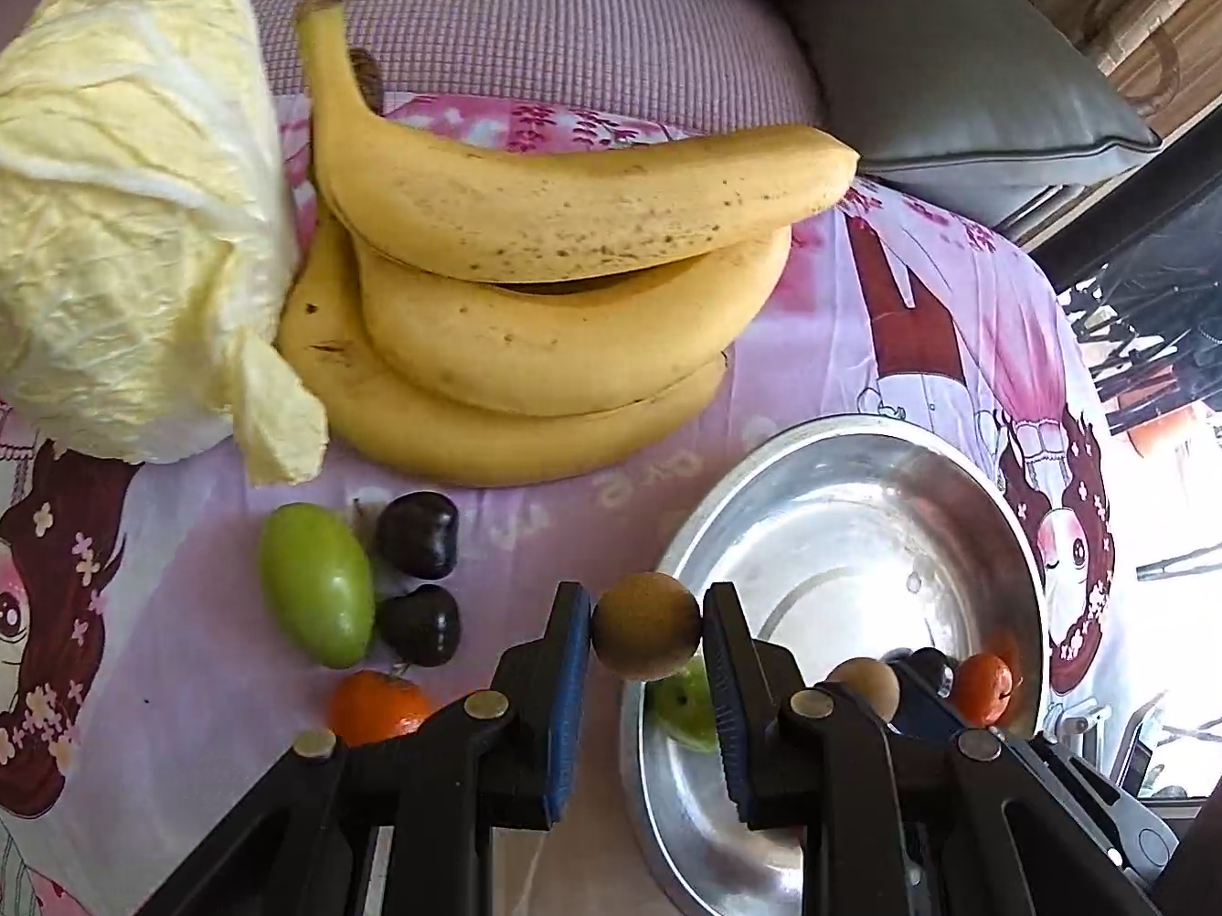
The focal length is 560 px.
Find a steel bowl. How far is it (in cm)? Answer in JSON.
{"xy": [835, 469], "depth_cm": 23.4}
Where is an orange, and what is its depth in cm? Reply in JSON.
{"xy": [377, 707], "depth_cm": 14.4}
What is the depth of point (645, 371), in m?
0.176
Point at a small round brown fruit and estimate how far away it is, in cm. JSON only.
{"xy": [646, 626], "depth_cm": 11.8}
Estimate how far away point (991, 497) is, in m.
0.239
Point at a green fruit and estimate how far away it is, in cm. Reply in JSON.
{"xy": [314, 583], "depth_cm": 14.5}
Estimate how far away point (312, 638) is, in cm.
14.5
